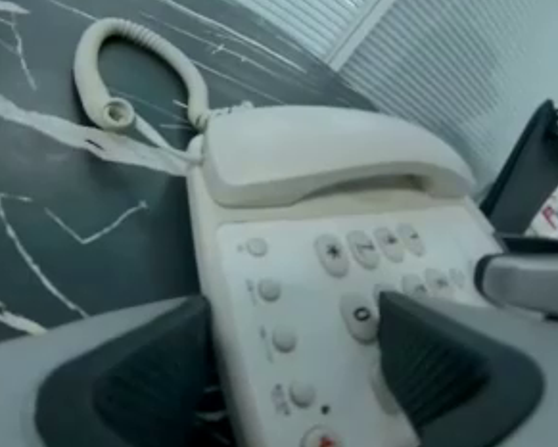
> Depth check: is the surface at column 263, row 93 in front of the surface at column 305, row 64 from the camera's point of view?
Yes.
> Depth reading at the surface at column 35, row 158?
4.2 inches.
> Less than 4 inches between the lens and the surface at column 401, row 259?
No.
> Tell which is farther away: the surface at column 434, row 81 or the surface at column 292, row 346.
The surface at column 434, row 81.
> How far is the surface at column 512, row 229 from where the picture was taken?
30.0 inches.
